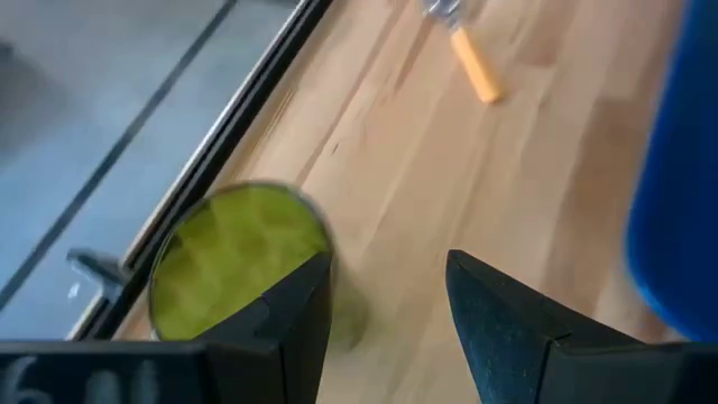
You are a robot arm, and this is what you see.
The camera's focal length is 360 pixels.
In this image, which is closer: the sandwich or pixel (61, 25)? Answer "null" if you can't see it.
null

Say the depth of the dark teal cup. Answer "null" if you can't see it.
null

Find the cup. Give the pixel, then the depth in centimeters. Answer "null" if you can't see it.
(230, 264), 19 centimetres

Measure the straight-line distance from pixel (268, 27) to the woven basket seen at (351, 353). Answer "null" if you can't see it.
null

